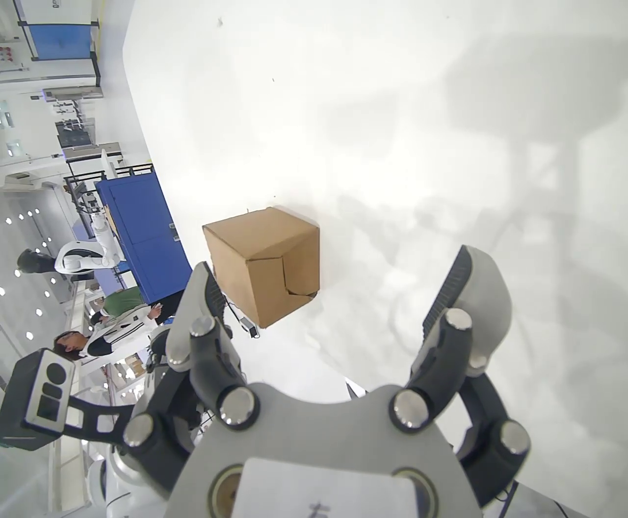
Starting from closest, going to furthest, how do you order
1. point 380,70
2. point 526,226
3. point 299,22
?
1. point 526,226
2. point 380,70
3. point 299,22

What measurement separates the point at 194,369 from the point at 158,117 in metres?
0.576

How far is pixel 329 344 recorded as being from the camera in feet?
0.948

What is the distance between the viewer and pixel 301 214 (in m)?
0.241

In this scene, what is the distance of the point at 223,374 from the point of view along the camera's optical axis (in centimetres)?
6.5

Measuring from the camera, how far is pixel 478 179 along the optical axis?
12.7cm

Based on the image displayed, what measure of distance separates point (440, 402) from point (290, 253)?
16.8 centimetres

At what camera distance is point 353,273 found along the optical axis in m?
0.216

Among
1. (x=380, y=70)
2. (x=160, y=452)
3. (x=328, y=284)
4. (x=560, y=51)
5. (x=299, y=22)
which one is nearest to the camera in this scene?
(x=160, y=452)

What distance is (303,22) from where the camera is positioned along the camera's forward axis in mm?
165

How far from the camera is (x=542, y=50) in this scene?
0.092 metres

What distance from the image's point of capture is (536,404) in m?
0.142

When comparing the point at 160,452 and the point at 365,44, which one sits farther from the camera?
the point at 365,44

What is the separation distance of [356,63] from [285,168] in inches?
4.36

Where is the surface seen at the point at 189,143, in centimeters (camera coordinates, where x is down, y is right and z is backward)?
(-17.3, -23.0, -38.7)

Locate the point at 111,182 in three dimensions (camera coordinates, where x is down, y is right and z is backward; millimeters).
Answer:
(-288, -979, -1003)

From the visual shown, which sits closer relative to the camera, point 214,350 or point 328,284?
point 214,350

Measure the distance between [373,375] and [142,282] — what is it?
1328mm

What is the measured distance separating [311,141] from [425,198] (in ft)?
0.349

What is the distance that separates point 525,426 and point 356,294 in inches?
5.96

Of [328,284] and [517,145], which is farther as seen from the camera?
[328,284]

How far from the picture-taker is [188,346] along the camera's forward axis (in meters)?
0.078

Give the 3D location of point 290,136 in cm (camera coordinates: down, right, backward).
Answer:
(-10.0, -3.0, -21.4)
